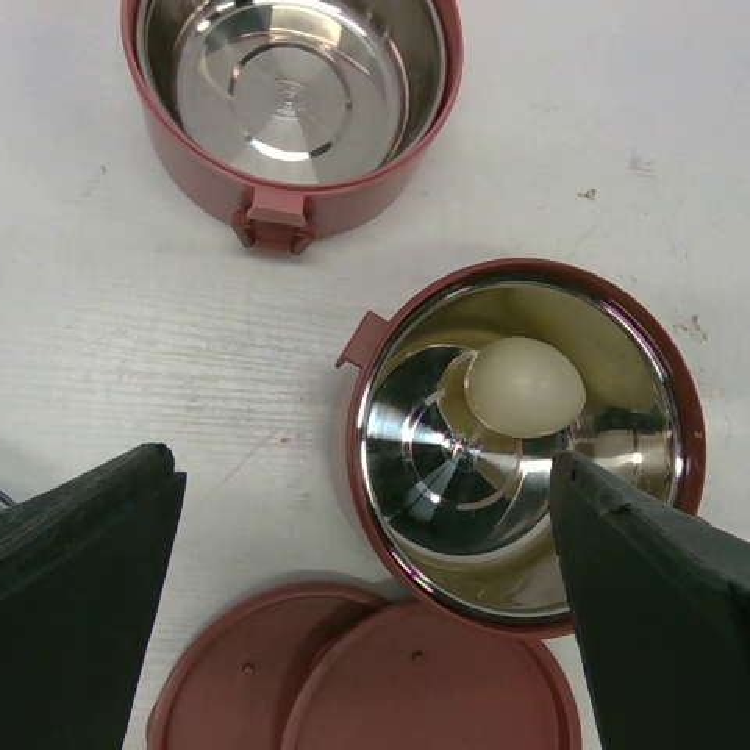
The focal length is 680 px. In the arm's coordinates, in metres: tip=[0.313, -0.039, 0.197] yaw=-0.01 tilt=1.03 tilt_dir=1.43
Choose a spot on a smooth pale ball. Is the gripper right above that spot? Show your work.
Smooth pale ball: at (522, 382)
Where the gripper would land: (297, 467)
Gap right in the image ≈ 0.098 m
Gap up in the image ≈ 0.039 m
Image right, in the arm's axes = (cos(yaw), sin(yaw)) = (cos(-0.01), sin(-0.01)) = (1.000, -0.010)
Image up, in the arm's axes = (-sin(yaw), cos(yaw)) = (0.010, 1.000)
Move = gap right * image right + gap up * image up = 0.098 * (1.000, -0.010) + 0.039 * (0.010, 1.000) = (0.098, 0.038) m
Goal = tip + move = (0.313, -0.039) + (0.098, 0.038) = (0.411, -0.001) m
Length of the move = sqrt(0.098^2 + 0.038^2) = 0.105 m
Lined up (within 0.02 m)? 0.105 >= 0.02, so no
